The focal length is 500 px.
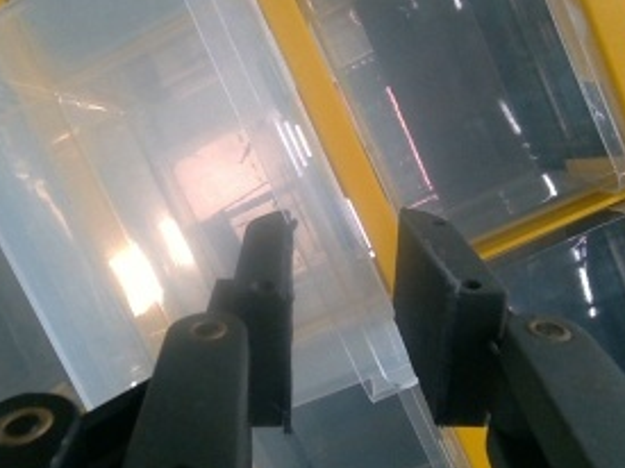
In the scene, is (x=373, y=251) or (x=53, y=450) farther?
(x=373, y=251)

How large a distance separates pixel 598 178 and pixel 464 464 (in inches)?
4.52

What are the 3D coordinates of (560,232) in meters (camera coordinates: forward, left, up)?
(0.179, -0.089, 0.000)

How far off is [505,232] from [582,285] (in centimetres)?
3.8

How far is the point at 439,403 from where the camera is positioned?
3.16 inches

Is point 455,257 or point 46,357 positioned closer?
point 455,257

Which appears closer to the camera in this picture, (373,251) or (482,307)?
(482,307)

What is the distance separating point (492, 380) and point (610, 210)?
12.8cm

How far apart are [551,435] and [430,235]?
4.3 centimetres

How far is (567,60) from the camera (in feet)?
0.56

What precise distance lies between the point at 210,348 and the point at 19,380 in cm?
17.9

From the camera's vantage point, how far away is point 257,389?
81 mm

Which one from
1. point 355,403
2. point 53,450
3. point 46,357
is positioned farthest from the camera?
point 355,403

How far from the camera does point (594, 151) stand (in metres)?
0.17

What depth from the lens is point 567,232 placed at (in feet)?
0.59

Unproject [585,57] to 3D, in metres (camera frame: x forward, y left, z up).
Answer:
(0.162, -0.089, 0.057)

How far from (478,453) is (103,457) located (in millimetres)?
156

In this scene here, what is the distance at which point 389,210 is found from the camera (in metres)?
0.18

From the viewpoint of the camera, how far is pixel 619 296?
0.19m

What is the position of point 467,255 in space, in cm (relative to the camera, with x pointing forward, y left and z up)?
(8.6, -2.7, -0.4)

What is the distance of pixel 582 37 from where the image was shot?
0.526 feet

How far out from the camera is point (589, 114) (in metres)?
0.17

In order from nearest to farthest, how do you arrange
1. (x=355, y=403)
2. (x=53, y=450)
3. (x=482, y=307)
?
(x=53, y=450) → (x=482, y=307) → (x=355, y=403)
